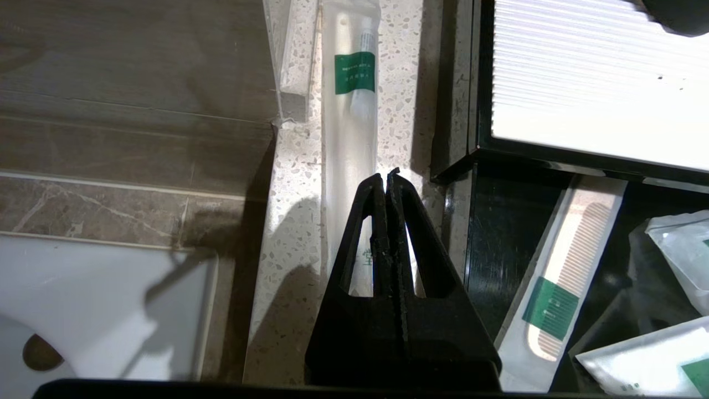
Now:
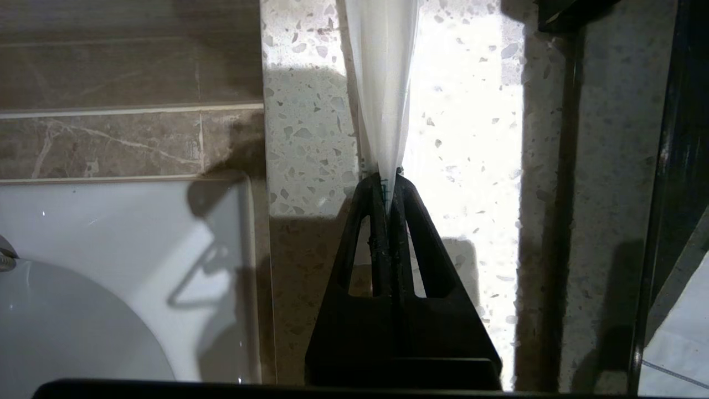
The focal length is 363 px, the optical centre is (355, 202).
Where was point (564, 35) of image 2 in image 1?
[443, 185]
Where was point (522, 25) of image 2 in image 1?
[421, 177]
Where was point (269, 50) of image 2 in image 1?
[277, 169]
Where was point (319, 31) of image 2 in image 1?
[308, 163]
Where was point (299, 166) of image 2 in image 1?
[284, 239]
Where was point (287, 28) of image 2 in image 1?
[290, 159]
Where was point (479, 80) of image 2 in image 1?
hidden
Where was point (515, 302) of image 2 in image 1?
hidden
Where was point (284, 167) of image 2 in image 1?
[274, 238]
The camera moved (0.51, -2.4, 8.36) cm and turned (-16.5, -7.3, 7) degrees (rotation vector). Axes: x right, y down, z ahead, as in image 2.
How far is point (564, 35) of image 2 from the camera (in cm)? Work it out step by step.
In image 1: (443, 185)
Lens distortion: small
Corrected for the turn = (443, 185) rotated by (16.5, 7.3, -7) degrees = (492, 58)
Disparity in x = 492 - 564 = -72 px
Pixels from centre = 492 - 355 = 137 px
Depth = (focal length * move right - pixels from centre * move ahead) / disparity = (363 * 0.51 - 137 * 8.36) / (-72) = (185.13 - 1145.32) / (-72) = -960.19 / (-72) = 13.3 cm
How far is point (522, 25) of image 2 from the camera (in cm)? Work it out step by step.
In image 1: (421, 177)
Lens distortion: small
Corrected for the turn = (421, 177) rotated by (16.5, 7.3, -7) degrees = (466, 52)
Disparity in x = 466 - 522 = -56 px
Pixels from centre = 466 - 355 = 111 px
Depth = (focal length * move right - pixels from centre * move ahead) / disparity = (363 * 0.51 - 111 * 8.36) / (-56) = (185.13 - 927.96) / (-56) = -742.83 / (-56) = 13.3 cm
